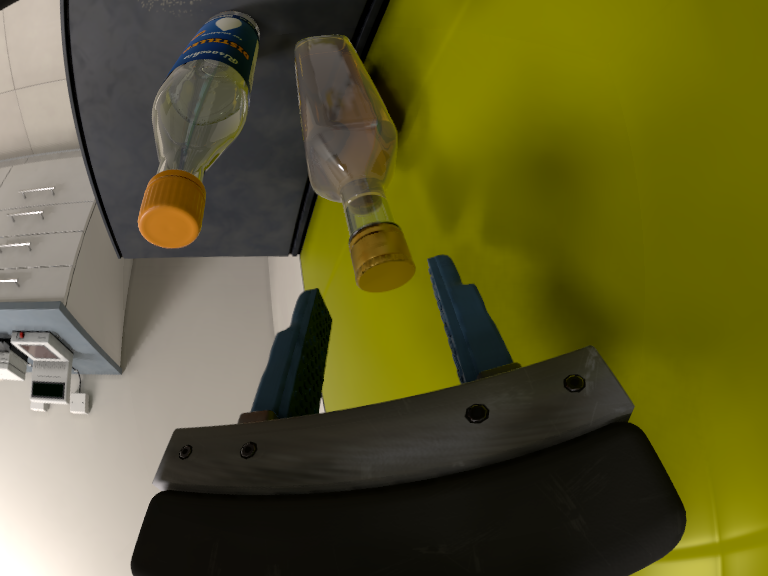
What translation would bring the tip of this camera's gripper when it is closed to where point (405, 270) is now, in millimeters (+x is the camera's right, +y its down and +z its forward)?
(14, -10, 13)

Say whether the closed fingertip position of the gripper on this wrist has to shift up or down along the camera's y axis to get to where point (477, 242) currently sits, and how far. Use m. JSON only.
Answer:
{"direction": "up", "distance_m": 0.026}

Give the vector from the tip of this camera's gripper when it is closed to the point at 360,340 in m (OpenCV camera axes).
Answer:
(-0.021, 0.053, 0.183)

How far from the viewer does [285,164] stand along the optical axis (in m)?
0.424

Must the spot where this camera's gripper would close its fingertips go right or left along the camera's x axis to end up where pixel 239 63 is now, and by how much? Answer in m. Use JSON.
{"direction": "left", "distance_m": 0.095}

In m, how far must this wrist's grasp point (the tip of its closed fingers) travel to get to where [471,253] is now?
0.062

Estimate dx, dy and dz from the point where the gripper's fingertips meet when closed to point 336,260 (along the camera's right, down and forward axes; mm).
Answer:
(-55, -35, 248)

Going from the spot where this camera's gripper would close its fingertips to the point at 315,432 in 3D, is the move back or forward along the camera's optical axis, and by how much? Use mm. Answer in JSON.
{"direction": "back", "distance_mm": 89}

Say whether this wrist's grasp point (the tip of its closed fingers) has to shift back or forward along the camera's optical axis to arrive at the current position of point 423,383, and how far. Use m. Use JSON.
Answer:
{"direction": "forward", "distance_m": 0.073}

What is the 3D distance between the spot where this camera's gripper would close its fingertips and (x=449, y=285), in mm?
43

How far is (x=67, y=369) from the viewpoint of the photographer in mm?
778

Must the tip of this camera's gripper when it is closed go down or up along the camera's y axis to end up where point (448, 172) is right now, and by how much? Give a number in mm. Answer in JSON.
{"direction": "up", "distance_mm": 73}

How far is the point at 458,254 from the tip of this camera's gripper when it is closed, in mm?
63

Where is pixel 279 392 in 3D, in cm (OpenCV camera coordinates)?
(-3.3, 3.3, 9.7)

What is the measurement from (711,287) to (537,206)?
0.278 feet

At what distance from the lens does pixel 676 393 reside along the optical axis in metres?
0.077

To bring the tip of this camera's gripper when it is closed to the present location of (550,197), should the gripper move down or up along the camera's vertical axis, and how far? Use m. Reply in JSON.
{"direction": "up", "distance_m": 0.041}

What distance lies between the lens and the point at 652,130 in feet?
0.267

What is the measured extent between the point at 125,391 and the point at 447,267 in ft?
5.057

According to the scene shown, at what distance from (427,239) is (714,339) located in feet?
0.586
